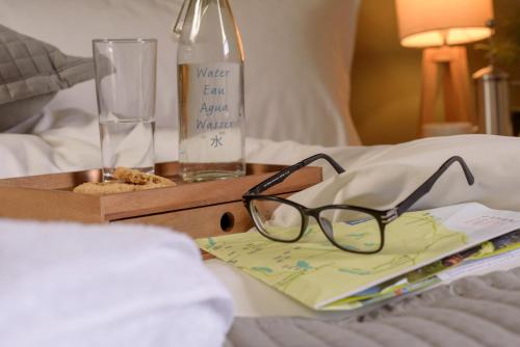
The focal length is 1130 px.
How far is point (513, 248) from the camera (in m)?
0.895
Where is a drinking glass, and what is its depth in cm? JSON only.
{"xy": [126, 103], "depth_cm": 111.5}
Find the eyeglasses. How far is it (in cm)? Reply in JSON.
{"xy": [332, 216], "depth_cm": 98.4}
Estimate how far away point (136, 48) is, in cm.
109.8
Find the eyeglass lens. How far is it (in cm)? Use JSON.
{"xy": [352, 229], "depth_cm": 94.4}
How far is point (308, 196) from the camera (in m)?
1.054
